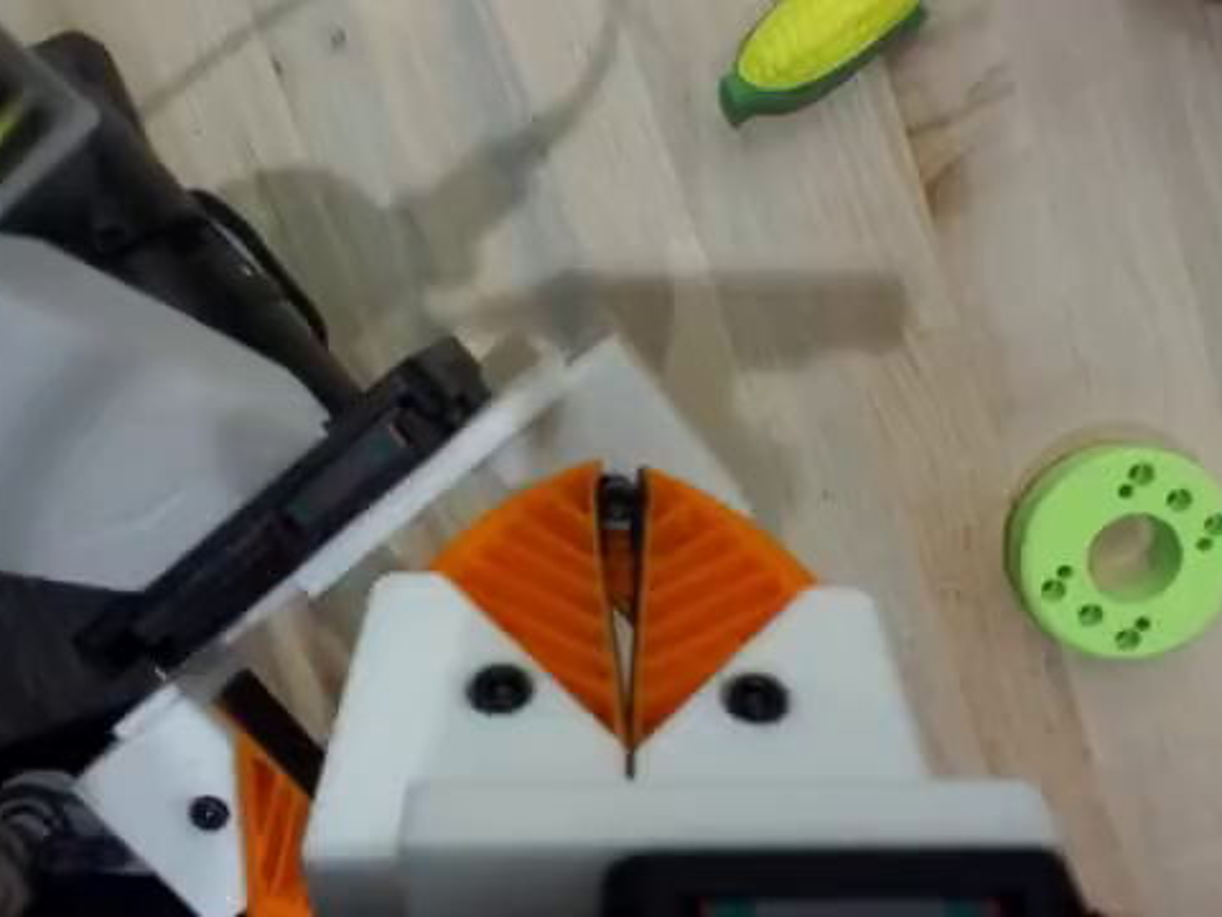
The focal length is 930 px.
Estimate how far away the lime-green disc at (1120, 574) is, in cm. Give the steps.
Real size ~ 8.6 cm
Endpoints: (1114, 654), (1131, 446)
Size in the image = sqrt((1131 - 1114)**2 + (654 - 446)**2) = 209 px
Distance from the camera = focal length * real size / size in the image = 930 * 8.6 / 209 = 38.3 cm
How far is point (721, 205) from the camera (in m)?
0.376
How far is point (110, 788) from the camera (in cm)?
22.9
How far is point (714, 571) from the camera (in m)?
0.148
